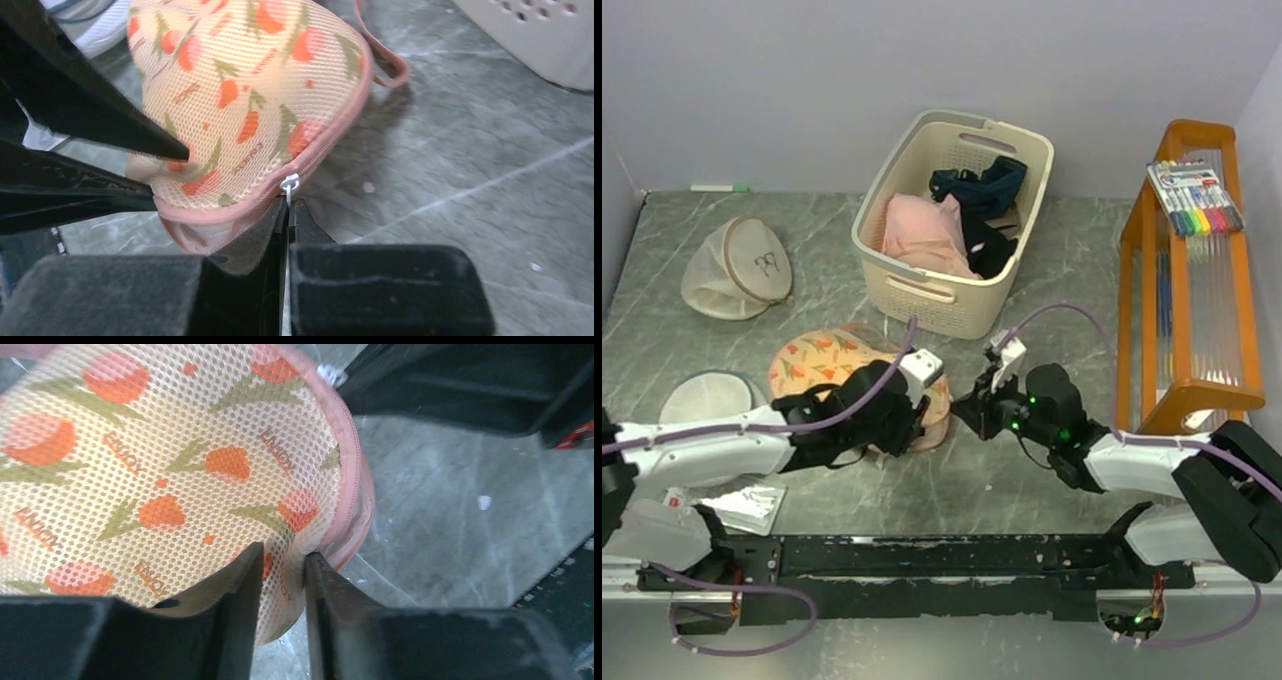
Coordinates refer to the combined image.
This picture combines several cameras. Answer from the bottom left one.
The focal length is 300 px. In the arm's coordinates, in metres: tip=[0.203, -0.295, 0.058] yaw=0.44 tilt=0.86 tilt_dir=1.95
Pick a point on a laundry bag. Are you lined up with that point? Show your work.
Laundry bag: at (161, 470)
Spot straight below the gripper: (283, 549)
Offset right in the picture ≈ -0.057 m
Offset up in the picture ≈ 0.037 m
Picture right, in the arm's axes = (cos(yaw), sin(yaw)) = (cos(0.44), sin(0.44)) = (0.905, 0.426)
Picture up, in the arm's axes = (-sin(yaw), cos(yaw)) = (-0.426, 0.905)
Move = offset right * picture right + offset up * picture up = -0.057 * (0.905, 0.426) + 0.037 * (-0.426, 0.905) = (-0.067, 0.009) m
Goal = tip + move = (0.203, -0.295) + (-0.067, 0.009) = (0.136, -0.286) m
Length of the move = sqrt((-0.067)^2 + 0.009^2) = 0.068 m
Lined up (within 0.02 m)? 0.068 >= 0.02, so no
